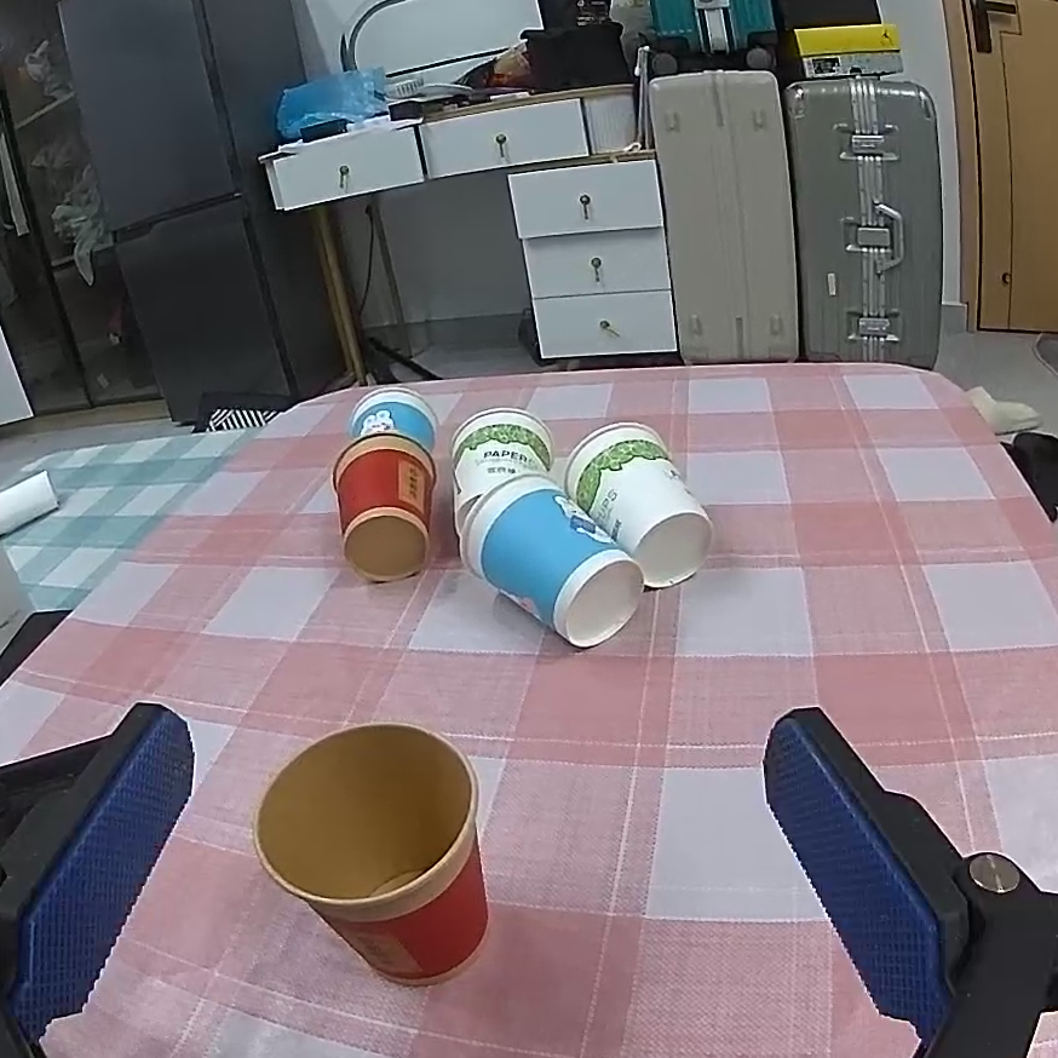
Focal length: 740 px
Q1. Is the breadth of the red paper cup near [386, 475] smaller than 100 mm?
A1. yep

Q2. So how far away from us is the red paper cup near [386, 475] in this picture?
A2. Approximately 484 mm.

